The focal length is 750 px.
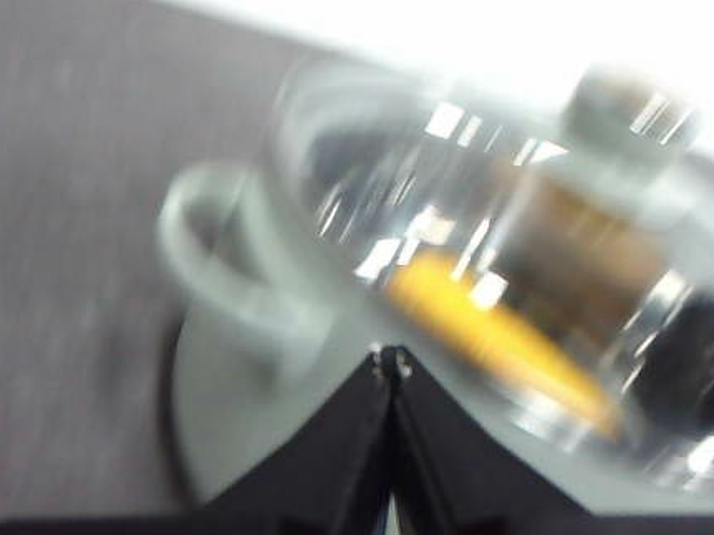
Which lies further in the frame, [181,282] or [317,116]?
[317,116]

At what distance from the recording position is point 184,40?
2.237 ft

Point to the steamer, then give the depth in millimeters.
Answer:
[237, 302], 211 millimeters

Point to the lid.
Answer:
(560, 270)

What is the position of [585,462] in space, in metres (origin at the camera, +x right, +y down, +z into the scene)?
(0.061, 0.052, 0.204)

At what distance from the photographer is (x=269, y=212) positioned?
245mm

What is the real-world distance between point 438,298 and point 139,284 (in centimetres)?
16.6

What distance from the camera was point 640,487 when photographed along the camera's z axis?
205 mm

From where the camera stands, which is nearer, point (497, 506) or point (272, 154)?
point (497, 506)

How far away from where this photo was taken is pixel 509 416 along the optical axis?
20.4 cm

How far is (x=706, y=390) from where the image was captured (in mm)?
325

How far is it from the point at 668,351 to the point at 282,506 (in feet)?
1.032

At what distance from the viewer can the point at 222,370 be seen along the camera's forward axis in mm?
262

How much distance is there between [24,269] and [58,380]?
0.243ft

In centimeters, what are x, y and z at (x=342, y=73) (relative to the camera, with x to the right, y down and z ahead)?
(-0.7, -8.7, 33.2)

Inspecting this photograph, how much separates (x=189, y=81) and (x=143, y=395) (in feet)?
1.158

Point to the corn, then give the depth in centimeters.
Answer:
(486, 327), 31.6 centimeters

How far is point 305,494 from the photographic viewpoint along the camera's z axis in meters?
0.085

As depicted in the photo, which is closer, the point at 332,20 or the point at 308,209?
the point at 308,209

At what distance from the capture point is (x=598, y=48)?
90.9cm
